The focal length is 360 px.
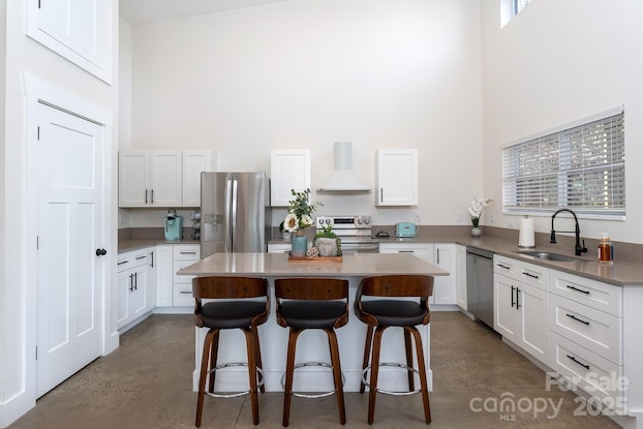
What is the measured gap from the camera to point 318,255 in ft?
9.21

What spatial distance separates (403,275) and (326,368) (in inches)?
37.7

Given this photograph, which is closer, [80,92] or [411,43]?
[80,92]

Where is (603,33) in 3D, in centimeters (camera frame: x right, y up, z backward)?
(230, 147, -295)

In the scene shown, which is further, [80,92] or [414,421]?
[80,92]

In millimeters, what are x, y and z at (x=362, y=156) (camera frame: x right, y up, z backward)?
(583, 825, -5167)

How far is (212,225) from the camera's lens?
4.43m

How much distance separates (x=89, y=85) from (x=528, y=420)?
408 cm

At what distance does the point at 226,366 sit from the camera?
243 cm

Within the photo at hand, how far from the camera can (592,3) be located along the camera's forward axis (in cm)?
305

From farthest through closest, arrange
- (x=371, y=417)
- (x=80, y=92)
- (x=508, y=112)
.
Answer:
(x=508, y=112)
(x=80, y=92)
(x=371, y=417)

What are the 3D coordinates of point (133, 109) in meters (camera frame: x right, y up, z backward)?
(-2.68, 1.51, -5.18)

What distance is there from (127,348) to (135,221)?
2.21m

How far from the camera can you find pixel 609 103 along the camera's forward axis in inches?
114

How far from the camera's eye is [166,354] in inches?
131

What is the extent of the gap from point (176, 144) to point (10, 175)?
9.84 ft

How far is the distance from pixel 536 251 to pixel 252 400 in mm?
2851

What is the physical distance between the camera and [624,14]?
2729 mm

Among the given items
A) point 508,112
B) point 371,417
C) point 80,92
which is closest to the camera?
point 371,417

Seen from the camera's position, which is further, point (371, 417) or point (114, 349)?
point (114, 349)

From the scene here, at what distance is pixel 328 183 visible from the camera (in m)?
4.64

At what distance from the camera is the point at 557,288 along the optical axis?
265cm

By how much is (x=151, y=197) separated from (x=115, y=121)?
1564mm
